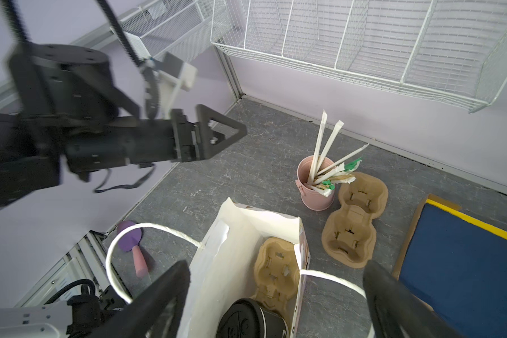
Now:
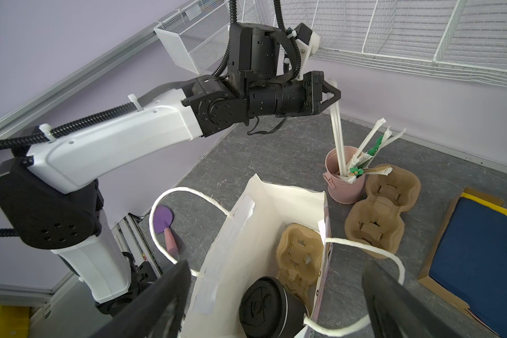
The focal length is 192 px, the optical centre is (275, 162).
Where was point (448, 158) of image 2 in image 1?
[414, 164]
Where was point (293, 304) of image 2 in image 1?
[271, 323]
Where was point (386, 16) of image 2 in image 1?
[358, 29]
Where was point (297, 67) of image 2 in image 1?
moved
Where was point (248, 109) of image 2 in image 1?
moved
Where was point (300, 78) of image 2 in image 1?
moved
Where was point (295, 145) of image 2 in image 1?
[272, 152]
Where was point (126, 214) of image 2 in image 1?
[87, 232]
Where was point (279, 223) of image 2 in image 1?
[256, 239]
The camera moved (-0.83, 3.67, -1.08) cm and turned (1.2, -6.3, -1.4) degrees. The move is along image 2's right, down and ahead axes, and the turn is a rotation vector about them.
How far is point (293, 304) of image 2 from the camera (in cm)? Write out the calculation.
Match in image 1: (271, 323)
Lens distortion: small, but non-square pixels can throw off triangulation
Depth by eye: about 33.2 cm
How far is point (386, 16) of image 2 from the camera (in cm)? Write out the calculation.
Match in image 1: (358, 29)
Lens distortion: small, but non-square pixels can throw off triangulation
Depth by eye: about 42.2 cm
